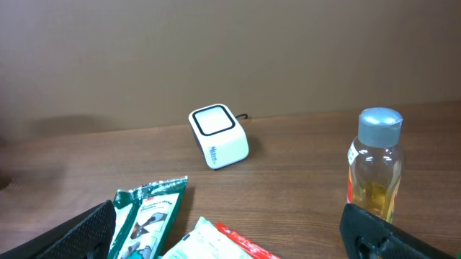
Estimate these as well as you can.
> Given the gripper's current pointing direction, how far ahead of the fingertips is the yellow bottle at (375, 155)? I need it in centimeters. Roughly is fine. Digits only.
10
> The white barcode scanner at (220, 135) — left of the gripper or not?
Yes.
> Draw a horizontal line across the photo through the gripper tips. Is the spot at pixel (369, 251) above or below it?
Below.
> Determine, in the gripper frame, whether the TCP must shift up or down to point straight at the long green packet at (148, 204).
down
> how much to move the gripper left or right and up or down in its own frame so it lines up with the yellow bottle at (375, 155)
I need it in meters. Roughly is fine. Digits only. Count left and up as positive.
[-0.13, -0.03]
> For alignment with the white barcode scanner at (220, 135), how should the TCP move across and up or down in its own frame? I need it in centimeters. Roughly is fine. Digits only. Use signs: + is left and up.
[2, -12]
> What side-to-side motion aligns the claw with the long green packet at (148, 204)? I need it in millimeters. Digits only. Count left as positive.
124
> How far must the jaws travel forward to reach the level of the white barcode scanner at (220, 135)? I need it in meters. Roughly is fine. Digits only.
0.33
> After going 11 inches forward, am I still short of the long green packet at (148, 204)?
No.
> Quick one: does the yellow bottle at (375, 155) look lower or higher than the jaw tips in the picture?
Higher.
